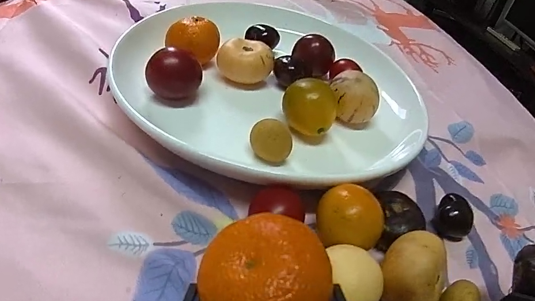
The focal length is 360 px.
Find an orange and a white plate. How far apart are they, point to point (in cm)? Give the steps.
Orange: pixel (264, 279), depth ≈ 10.0 cm
White plate: pixel (207, 131), depth ≈ 23.4 cm
Difference across the image ≈ 8.0 cm
Depth difference = 23.4 - 10.0 = 13.4 cm
Total distance = √(difference across the image² + depth difference²) = √(8.0² + 13.4²) = 15.6 cm
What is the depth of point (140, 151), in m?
0.211
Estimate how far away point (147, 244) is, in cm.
17.8
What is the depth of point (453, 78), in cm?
38.8
